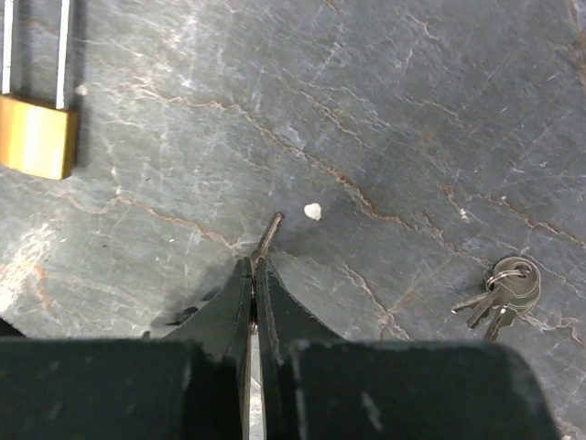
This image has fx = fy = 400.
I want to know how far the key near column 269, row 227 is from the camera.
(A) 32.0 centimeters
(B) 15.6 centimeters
B
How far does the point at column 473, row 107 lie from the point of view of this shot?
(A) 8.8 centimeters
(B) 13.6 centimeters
B
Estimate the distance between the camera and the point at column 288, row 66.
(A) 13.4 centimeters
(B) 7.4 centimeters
A
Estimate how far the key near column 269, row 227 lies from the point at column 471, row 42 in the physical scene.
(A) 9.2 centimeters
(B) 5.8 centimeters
A
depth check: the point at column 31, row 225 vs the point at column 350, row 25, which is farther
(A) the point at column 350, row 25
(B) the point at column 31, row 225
B
